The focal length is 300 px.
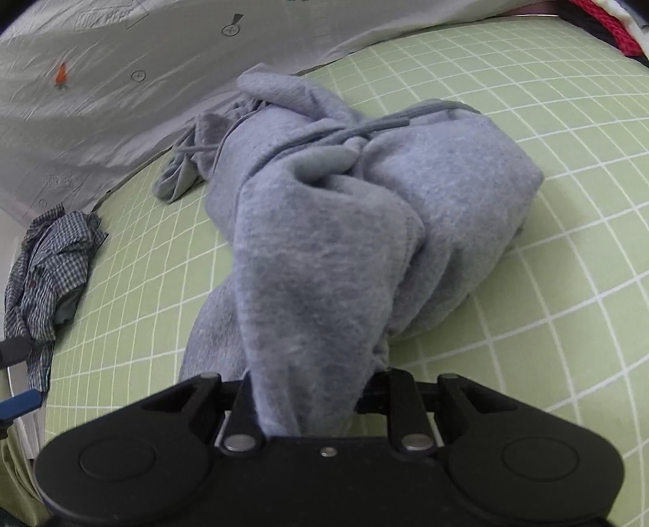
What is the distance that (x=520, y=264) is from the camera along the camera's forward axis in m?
0.15

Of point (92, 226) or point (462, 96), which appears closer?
point (462, 96)

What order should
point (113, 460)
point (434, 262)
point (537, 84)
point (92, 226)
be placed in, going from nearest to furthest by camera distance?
point (113, 460) < point (434, 262) < point (537, 84) < point (92, 226)

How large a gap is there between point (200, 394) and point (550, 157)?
262mm

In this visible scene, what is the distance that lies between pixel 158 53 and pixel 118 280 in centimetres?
37.4

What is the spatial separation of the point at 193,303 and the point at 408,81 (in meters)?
0.33

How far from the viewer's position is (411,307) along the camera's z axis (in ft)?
0.36

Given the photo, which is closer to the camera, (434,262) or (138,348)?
(434,262)

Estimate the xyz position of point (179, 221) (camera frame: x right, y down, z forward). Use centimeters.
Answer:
(-18.2, -7.4, 32.6)

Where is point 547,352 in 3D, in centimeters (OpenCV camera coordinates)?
(11.1, 3.6, 12.5)

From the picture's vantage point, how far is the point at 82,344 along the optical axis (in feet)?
1.05

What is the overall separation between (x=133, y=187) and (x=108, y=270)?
0.21 meters

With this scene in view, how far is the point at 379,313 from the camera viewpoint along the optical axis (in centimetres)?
8.6

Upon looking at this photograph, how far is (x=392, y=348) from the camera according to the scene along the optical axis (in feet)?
0.53

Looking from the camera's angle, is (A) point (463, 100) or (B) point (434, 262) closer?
(B) point (434, 262)

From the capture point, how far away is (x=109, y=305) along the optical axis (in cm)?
32.3

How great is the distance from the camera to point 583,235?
136mm

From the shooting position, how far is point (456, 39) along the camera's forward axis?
1.025ft

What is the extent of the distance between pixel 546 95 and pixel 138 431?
1.240 ft

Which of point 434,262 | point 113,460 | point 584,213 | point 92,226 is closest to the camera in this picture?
point 113,460

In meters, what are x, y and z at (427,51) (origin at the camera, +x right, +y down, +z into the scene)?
(0.132, -0.322, 0.315)

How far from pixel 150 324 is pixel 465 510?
12.09 inches

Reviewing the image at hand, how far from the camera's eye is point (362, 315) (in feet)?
0.28
